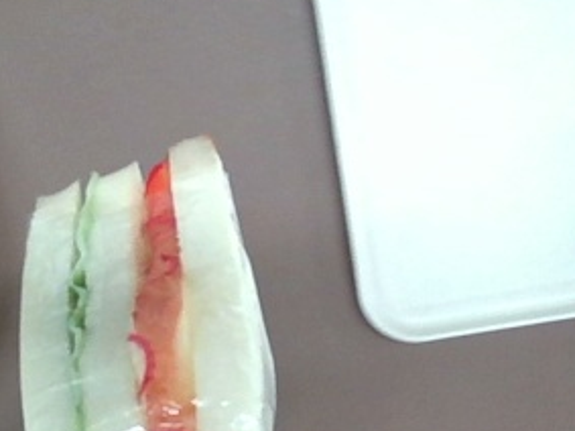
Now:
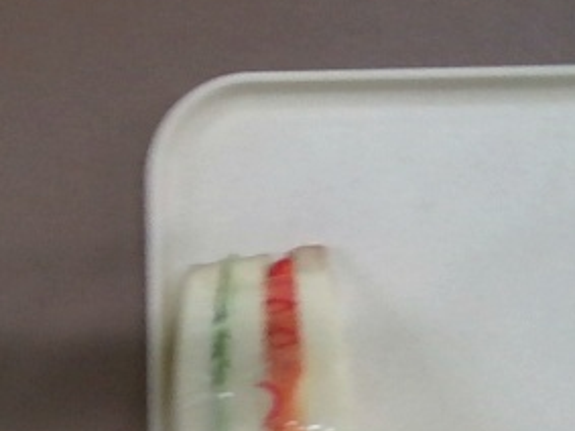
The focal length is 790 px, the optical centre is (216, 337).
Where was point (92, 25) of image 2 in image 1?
out of view
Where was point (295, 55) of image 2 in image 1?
out of view
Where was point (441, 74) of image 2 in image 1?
out of view
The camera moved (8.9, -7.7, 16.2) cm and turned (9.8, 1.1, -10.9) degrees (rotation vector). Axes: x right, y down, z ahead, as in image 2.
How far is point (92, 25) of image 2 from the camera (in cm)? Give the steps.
In image 1: out of view, so can't triangulate
Depth by eye: about 27.2 cm
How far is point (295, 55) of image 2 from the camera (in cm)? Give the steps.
In image 1: out of view, so can't triangulate
Depth by eye: about 26.5 cm
